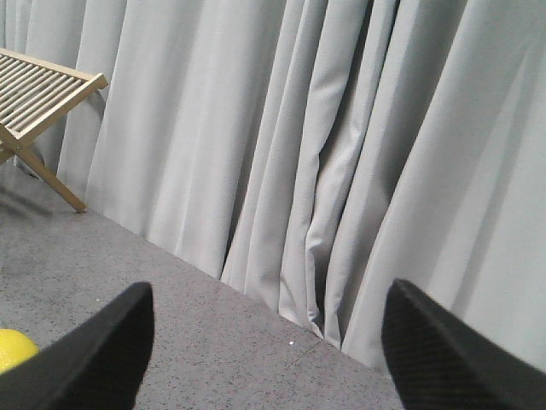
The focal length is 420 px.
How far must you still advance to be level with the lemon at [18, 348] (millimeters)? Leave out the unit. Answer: 169
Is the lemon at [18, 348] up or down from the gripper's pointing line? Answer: down
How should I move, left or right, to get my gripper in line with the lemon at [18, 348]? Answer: left
